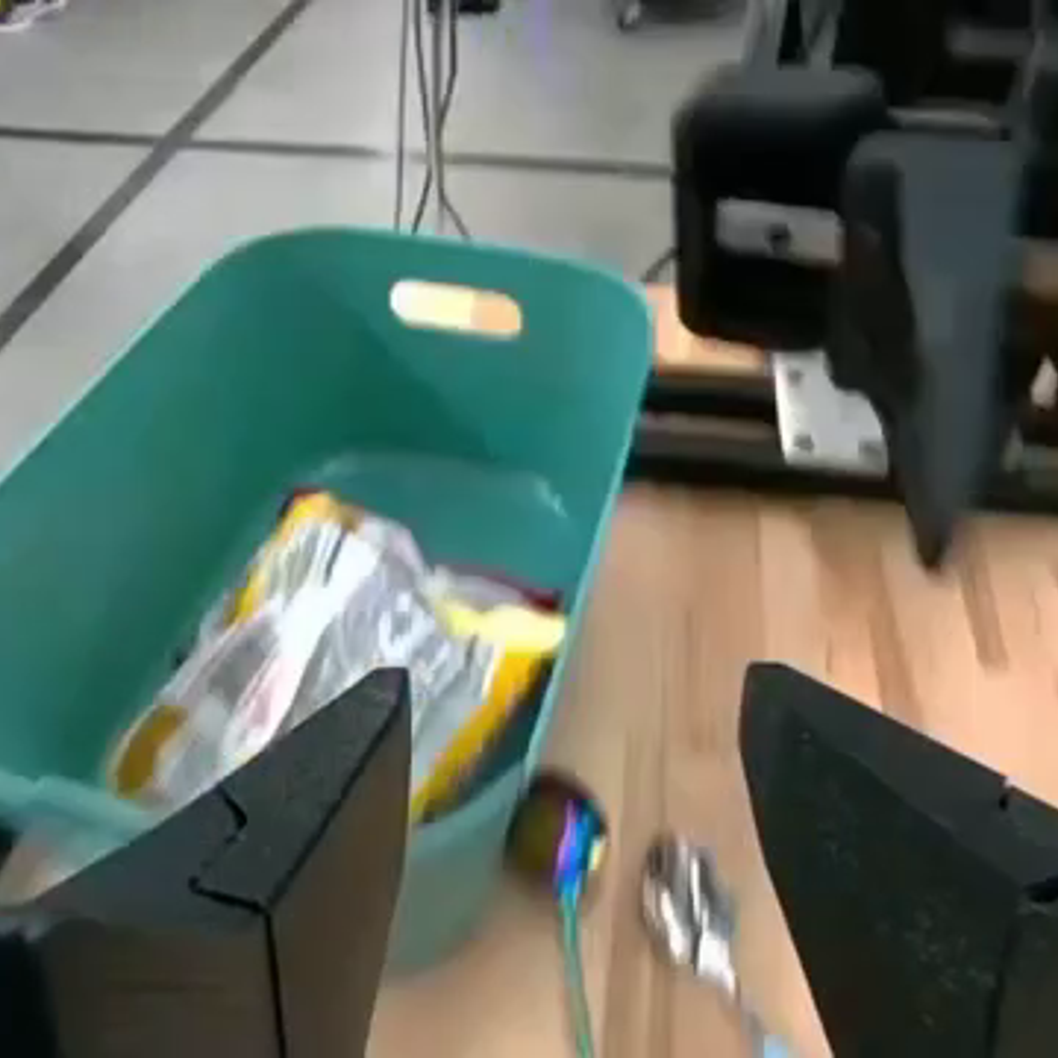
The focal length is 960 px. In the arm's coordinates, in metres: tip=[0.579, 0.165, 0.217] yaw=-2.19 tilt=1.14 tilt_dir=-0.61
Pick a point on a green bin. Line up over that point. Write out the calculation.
Green bin: at (101, 530)
Where the gripper would land: below the image
Gap right in the image ≈ -0.154 m
Gap up in the image ≈ 0.180 m
Image right, in the arm's axes = (cos(yaw), sin(yaw)) = (cos(-2.19), sin(-2.19)) = (-0.580, -0.814)
Image up, in the arm's axes = (-sin(yaw), cos(yaw)) = (0.814, -0.580)
Move = gap right * image right + gap up * image up = -0.154 * (-0.580, -0.814) + 0.180 * (0.814, -0.580) = (0.236, 0.021) m
Target = tip + move = (0.579, 0.165) + (0.236, 0.021) = (0.815, 0.186) m
Length of the move = sqrt(0.236^2 + 0.021^2) = 0.237 m
Lined up to begin with (within 0.02 m)? 0.237 >= 0.02, so no
